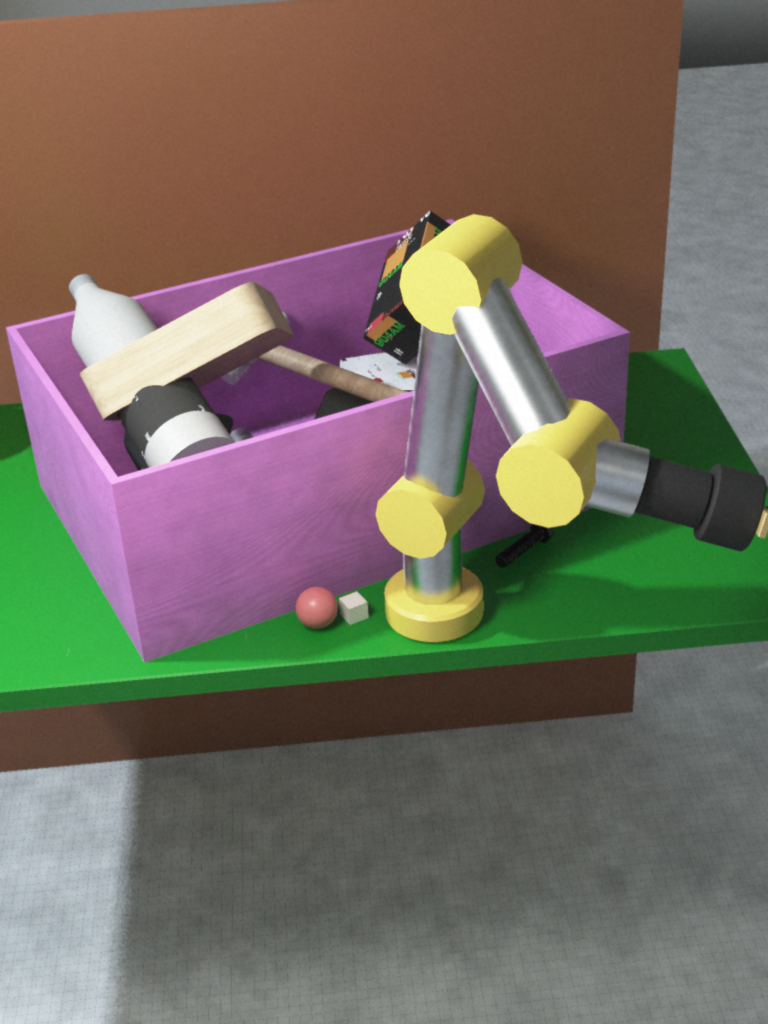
Q: Can you measure the bolt at (524, 544) to the bin at (191, 348), in cm? Roughly is fine. Leave out the unit.
A: 43
Q: how far away is the spot at (552, 346) from the camera in this shot
In cm, please. Roughly is fine. Leave out the unit.
A: 166
Q: Tell me how far it is between the ball at (316, 607) and the block at (353, 608). In cm, please. Roughly is fine. Leave out the unit.
A: 4
Q: distance from camera to the bin at (191, 348), in cm? Roughly is fine. Leave out the unit.
A: 141
Q: Need depth of the ball at (316, 607) from the camera. In cm, please. Roughly is fine. Leave out the unit.
A: 143
Q: What's the as-the-crow-flies distance from the spot at (356, 670) to the spot at (665, 564), in cm? Roughly is fine. Leave out the unit.
A: 37
